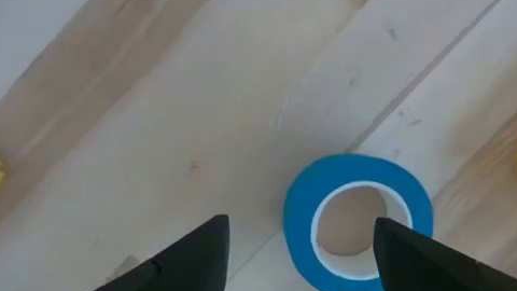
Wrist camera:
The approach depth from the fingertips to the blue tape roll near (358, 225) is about 50 mm.
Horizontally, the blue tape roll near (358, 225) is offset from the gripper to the right.
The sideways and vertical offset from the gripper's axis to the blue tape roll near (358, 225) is 31 mm right and 26 mm down.
